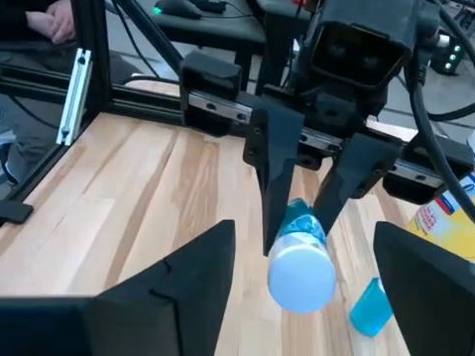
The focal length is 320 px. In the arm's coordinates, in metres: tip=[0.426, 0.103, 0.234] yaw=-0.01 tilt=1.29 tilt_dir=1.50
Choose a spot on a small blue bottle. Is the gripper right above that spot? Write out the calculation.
Small blue bottle: pixel (370, 314)
Going straight down, the gripper lands at: (304, 238)
Offset right in the image ~ 0.137 m
Offset up in the image ~ 0.109 m (measured parallel to the ground, though from here the point appears below the landing spot)
Image right, in the arm's axes = (cos(yaw), sin(yaw)) = (cos(-0.01), sin(-0.01)) = (1.000, -0.010)
Image up, in the arm's axes = (-sin(yaw), cos(yaw)) = (0.010, 1.000)
Move = offset right * image right + offset up * image up = 0.137 * (1.000, -0.010) + 0.109 * (0.010, 1.000) = (0.138, 0.108) m
Target = tip + move = (0.426, 0.103) + (0.138, 0.108) = (0.564, 0.211) m
Length of the move = sqrt(0.138**2 + 0.108**2) = 0.175 m
Lined up (within 0.02 m)? 0.175 >= 0.02, so no
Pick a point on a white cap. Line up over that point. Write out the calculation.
White cap: pixel (301, 273)
Going straight down, the gripper lands at: (304, 238)
Offset right in the image ~ 0.000 m
Offset up in the image ~ -0.010 m
Image right, in the arm's axes = (cos(yaw), sin(yaw)) = (cos(-0.01), sin(-0.01)) = (1.000, -0.010)
Image up, in the arm's axes = (-sin(yaw), cos(yaw)) = (0.010, 1.000)
Move = offset right * image right + offset up * image up = 0.000 * (1.000, -0.010) + (-0.010) * (0.010, 1.000) = (0.000, -0.010) m
Target = tip + move = (0.426, 0.103) + (0.000, -0.010) = (0.426, 0.093) m
Length of the move = sqrt(0.000**2 + (-0.010)**2) = 0.010 m
Already lined up (within 0.02 m)? 0.010 < 0.02, so yes
